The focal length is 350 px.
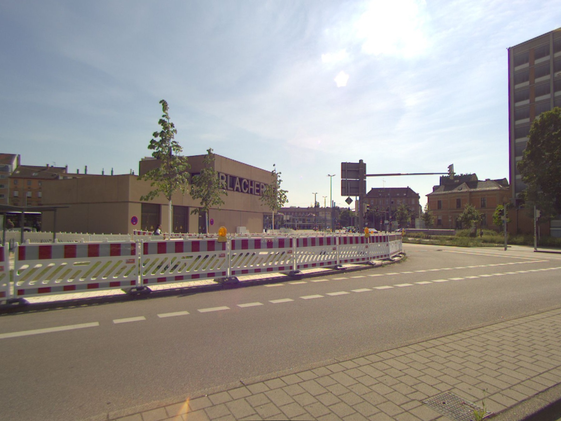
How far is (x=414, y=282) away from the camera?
8.64 meters

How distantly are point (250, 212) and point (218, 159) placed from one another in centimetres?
721

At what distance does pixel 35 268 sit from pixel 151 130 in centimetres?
705

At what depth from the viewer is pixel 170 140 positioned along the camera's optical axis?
12840mm

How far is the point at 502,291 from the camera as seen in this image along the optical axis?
7.30 meters

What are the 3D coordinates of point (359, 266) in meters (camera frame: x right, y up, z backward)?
(2.80, -1.91, -12.22)

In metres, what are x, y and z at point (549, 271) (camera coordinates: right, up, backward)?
(8.24, -1.79, -10.55)

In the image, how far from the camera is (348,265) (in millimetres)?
11734

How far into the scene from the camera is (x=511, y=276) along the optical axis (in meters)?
9.29

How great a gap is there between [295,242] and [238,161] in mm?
25278

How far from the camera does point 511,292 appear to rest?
23.6 ft

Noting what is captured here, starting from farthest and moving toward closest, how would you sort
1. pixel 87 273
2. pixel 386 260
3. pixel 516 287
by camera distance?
pixel 386 260 > pixel 87 273 > pixel 516 287

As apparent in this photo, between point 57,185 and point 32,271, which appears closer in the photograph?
point 32,271

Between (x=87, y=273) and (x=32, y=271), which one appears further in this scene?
(x=32, y=271)

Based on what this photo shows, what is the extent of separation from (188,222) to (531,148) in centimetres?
4284

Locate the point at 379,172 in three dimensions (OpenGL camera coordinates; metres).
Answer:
(7.29, 2.70, -25.40)

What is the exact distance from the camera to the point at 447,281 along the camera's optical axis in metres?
8.46

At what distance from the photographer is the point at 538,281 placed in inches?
333

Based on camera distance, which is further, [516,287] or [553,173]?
[553,173]

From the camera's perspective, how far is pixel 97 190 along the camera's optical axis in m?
23.1

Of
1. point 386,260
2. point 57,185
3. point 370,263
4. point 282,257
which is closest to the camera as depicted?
point 370,263

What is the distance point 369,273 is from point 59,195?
77.8 feet

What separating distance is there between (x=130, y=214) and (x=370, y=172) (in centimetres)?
1677
